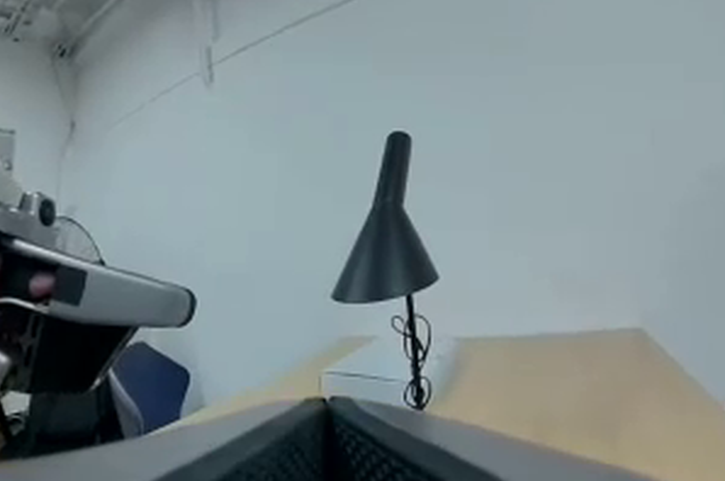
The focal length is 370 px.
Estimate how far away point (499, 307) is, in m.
1.127
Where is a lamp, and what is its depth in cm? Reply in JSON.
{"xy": [390, 263], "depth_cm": 43.6}
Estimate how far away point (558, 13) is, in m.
1.026
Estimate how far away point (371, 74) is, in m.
1.366
